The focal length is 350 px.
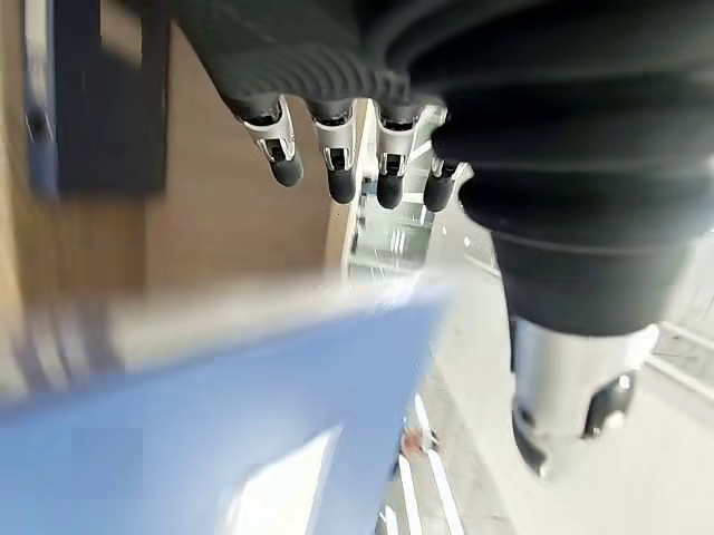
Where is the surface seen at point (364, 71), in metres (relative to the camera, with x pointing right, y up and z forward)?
(0.000, 0.043, 0.070)

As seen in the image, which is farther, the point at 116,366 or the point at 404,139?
the point at 404,139

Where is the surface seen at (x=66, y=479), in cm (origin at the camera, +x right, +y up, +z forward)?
(-9.5, -6.1, 11.0)

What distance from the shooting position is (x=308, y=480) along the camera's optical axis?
0.194 m

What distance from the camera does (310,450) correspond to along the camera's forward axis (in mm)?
187

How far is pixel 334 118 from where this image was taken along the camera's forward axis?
136 mm

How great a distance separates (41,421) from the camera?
0.334 ft

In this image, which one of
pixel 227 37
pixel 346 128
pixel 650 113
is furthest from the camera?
pixel 346 128

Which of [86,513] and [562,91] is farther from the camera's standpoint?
[86,513]

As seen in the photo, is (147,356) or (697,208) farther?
(147,356)

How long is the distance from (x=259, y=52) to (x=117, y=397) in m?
0.111

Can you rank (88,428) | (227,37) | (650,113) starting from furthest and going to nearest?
(88,428) > (227,37) > (650,113)

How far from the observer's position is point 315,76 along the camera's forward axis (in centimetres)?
7.7

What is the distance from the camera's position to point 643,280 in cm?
7.0

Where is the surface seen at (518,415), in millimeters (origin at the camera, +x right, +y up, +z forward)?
(57, -48, 133)

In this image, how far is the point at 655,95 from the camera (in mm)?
46

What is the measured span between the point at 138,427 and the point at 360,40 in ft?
0.439

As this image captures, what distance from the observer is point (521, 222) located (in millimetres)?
63

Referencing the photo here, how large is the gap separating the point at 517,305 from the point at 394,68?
61 mm

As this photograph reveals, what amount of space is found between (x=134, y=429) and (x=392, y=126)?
5.70 inches

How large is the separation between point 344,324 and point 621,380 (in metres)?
0.113

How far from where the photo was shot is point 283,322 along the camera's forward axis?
0.151 m

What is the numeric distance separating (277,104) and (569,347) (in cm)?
11.9
